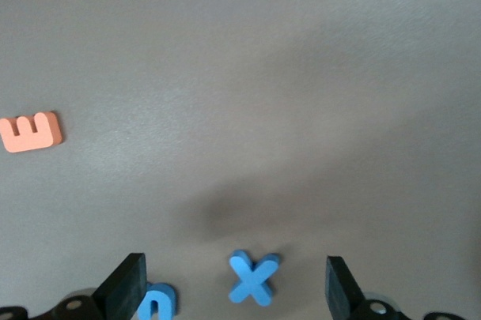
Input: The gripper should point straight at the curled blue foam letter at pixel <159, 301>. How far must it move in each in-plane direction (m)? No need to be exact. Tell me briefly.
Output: 0.05 metres left and 0.03 metres down should do it.
